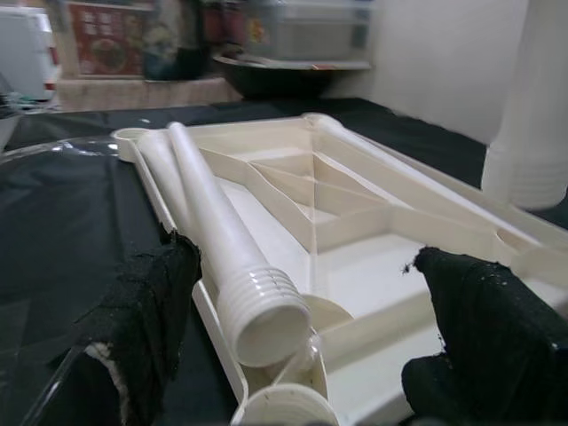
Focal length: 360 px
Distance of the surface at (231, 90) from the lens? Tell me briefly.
Around 110.8 cm.
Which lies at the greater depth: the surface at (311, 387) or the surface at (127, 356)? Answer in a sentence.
My answer is the surface at (311, 387).
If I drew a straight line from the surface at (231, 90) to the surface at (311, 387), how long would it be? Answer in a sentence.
My estimate is 104.1 cm.
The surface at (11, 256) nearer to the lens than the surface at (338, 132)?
yes
